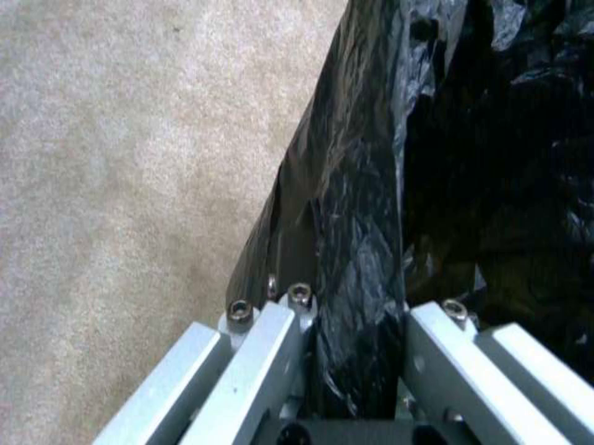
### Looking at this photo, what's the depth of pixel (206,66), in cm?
Approx. 53.4 centimetres.

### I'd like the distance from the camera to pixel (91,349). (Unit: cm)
Approx. 32.6 centimetres.

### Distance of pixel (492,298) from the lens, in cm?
Approx. 21.3 centimetres.

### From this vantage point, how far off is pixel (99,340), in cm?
Approx. 33.2 centimetres.

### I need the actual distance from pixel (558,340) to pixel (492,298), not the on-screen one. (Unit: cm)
Approx. 3.9 centimetres.

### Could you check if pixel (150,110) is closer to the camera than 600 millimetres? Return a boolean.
True

